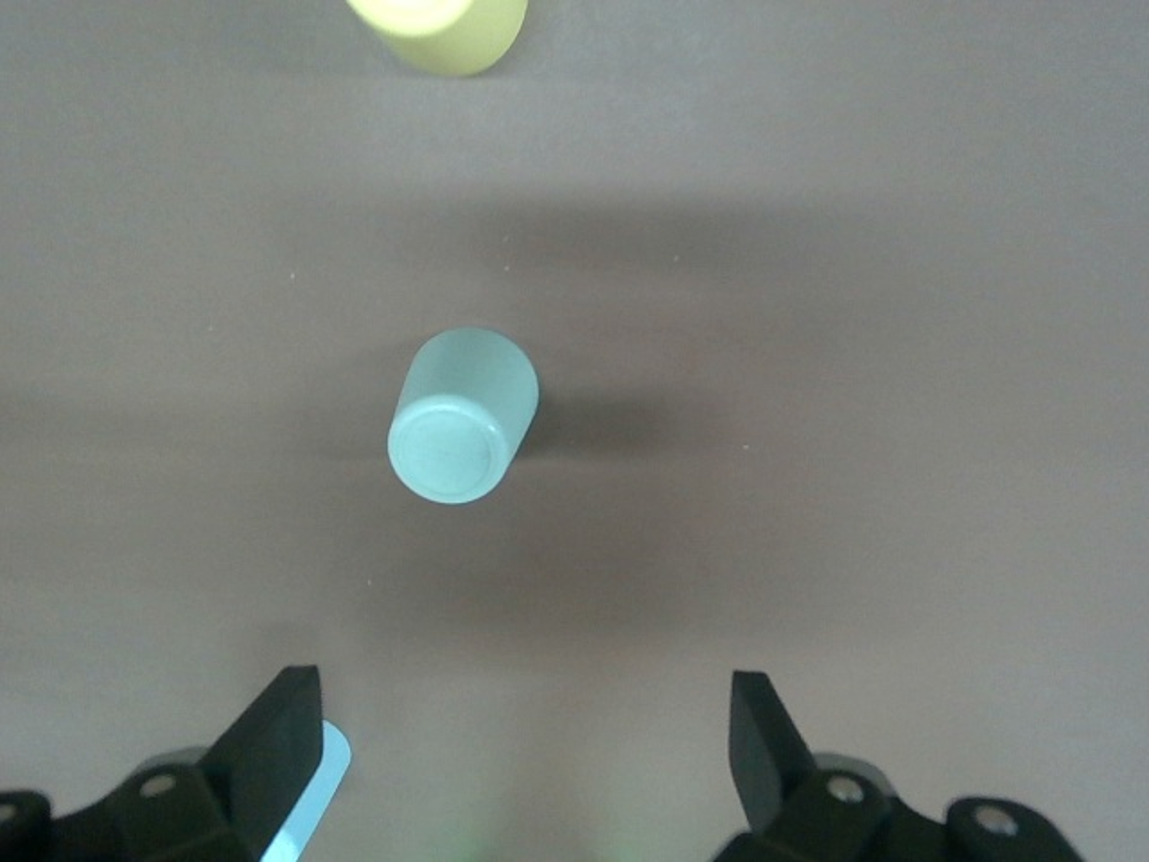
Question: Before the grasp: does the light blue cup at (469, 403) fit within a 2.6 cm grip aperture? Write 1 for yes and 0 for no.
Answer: 0

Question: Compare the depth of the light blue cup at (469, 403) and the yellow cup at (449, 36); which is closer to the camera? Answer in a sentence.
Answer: The yellow cup is nearer the lens.

